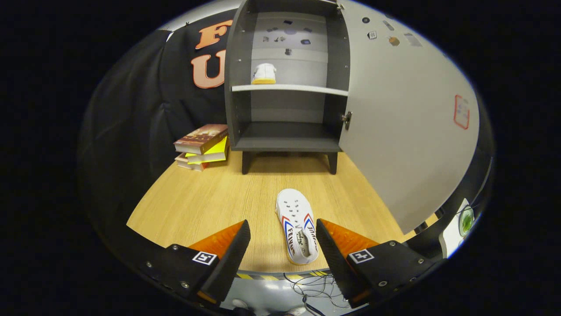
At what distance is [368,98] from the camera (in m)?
0.252

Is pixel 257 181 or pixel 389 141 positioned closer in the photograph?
pixel 389 141

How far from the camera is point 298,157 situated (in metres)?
0.580

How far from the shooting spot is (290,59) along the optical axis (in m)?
0.449

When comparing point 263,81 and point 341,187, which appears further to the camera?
point 341,187

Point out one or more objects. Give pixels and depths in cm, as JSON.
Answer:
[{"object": "table", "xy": [197, 202], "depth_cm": 34.5}, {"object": "dark grey shoe cabinet", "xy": [285, 140], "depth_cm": 45.0}]

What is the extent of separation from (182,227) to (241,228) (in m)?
0.278

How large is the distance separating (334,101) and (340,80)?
9.8cm

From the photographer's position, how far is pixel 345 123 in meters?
0.375

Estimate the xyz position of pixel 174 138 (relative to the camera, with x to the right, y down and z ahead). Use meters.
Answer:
(-0.699, -0.180, 0.702)

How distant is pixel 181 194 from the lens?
1.181 ft

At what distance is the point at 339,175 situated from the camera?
482 mm

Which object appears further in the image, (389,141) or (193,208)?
(193,208)

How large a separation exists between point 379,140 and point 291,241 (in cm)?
28.5

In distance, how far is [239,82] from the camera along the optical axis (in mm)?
353

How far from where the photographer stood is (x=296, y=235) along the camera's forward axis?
235mm

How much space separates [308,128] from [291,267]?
0.542 m

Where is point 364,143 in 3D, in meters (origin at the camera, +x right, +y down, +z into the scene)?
(0.188, -0.055, 0.298)
